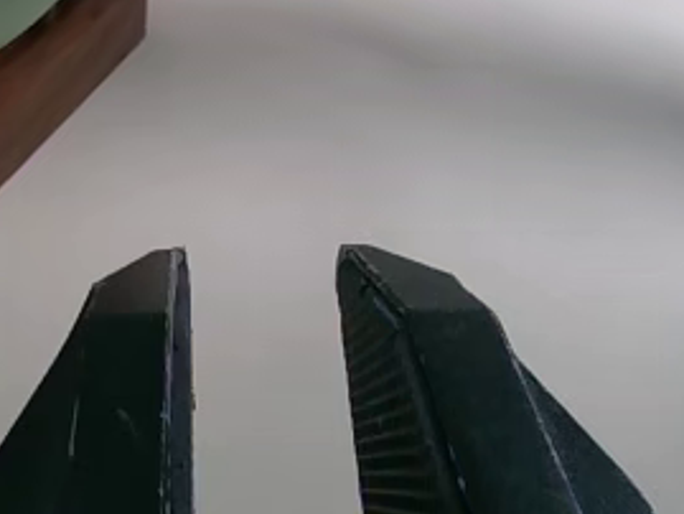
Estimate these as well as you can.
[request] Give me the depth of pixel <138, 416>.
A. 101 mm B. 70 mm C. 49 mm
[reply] B.
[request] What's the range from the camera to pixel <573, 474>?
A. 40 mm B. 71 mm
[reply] B.
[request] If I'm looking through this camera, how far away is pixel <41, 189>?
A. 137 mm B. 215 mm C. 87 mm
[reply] B.
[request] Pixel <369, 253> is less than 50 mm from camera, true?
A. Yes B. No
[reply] B.
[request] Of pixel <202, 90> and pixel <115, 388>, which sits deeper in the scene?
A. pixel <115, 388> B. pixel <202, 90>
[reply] B.
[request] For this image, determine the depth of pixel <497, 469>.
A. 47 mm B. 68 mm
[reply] B.
